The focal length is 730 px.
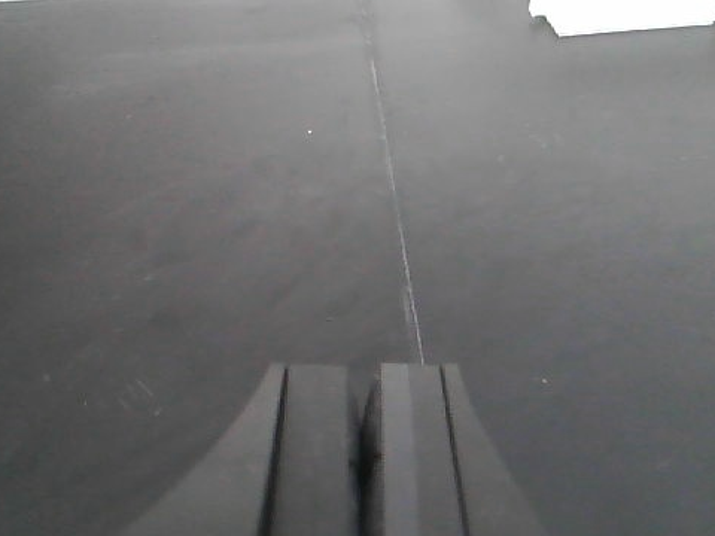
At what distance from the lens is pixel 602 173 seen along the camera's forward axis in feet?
1.38

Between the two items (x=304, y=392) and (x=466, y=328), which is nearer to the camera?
(x=304, y=392)

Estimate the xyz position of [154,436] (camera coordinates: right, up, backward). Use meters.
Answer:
(-0.078, -0.065, -0.288)

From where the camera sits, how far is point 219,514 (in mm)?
78

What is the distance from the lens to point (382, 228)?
0.39 metres

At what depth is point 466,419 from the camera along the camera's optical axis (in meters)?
0.10

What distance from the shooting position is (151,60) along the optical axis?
0.61 metres

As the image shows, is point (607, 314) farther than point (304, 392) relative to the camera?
Yes

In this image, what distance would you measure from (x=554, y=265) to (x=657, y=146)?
0.14 metres

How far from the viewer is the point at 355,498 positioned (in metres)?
0.09

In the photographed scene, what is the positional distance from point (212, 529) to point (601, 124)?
442mm

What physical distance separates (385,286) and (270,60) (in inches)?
12.47

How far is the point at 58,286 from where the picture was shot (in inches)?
14.58

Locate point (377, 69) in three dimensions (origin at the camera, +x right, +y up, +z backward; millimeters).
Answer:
(16, 156, -569)

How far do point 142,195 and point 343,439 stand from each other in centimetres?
37.0

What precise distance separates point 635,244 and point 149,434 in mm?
242

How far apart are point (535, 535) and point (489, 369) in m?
0.23

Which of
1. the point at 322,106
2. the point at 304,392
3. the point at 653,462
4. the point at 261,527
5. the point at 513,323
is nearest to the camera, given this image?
the point at 261,527

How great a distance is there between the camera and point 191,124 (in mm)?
510

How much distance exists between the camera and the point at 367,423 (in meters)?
0.10

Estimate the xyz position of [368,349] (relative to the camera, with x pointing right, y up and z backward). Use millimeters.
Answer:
(5, -35, -318)

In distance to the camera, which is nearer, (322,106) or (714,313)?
(714,313)

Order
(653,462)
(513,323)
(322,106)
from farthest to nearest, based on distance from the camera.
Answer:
(322,106)
(513,323)
(653,462)
